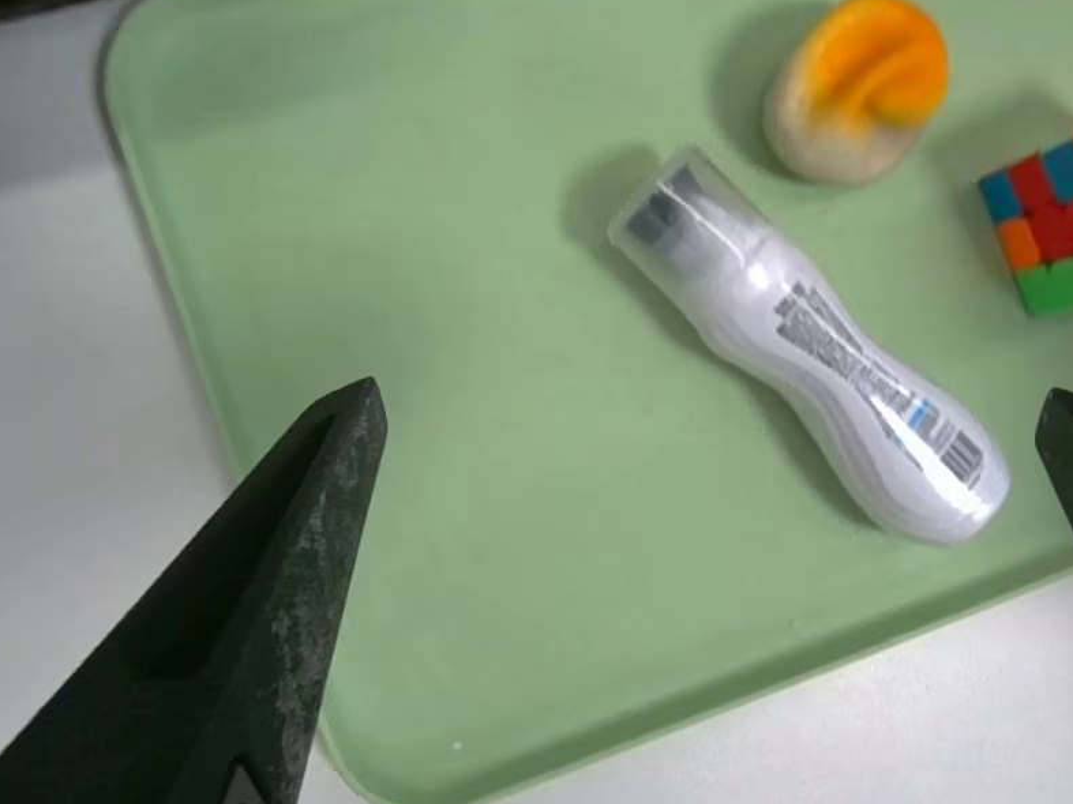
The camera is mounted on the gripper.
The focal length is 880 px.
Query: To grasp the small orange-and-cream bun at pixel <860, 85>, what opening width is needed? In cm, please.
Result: roughly 6 cm
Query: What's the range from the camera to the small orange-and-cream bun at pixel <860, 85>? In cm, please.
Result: 27 cm from the camera.
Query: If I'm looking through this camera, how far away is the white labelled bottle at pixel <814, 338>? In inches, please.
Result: The white labelled bottle at pixel <814, 338> sits about 11 in away.
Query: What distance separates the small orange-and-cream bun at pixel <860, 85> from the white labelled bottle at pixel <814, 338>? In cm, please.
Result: The distance is about 8 cm.
